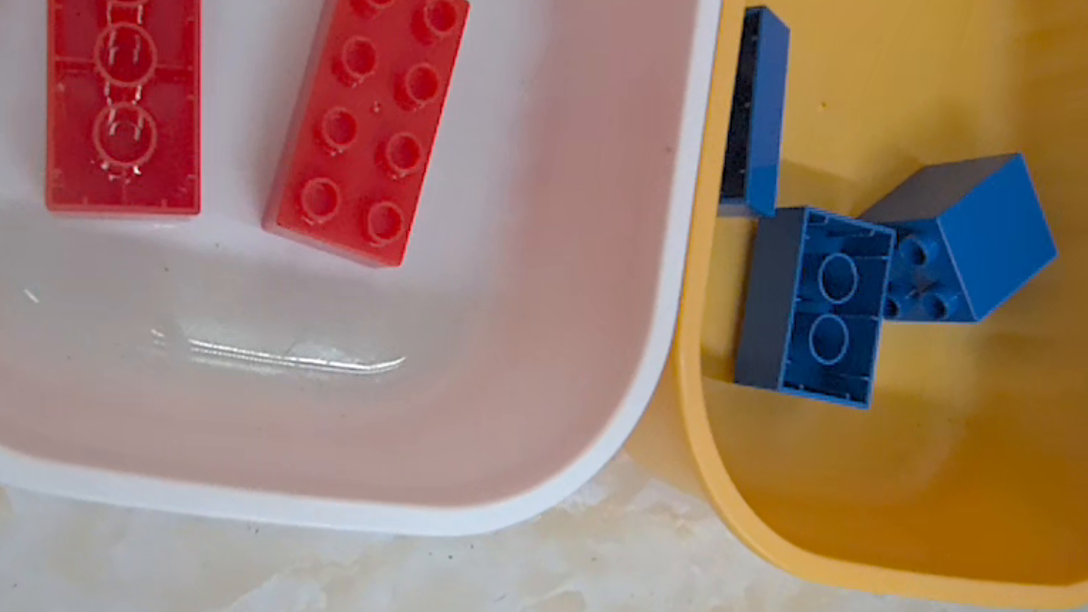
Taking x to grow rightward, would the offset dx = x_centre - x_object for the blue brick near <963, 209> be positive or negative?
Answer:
negative
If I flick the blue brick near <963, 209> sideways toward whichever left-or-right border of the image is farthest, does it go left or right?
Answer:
left
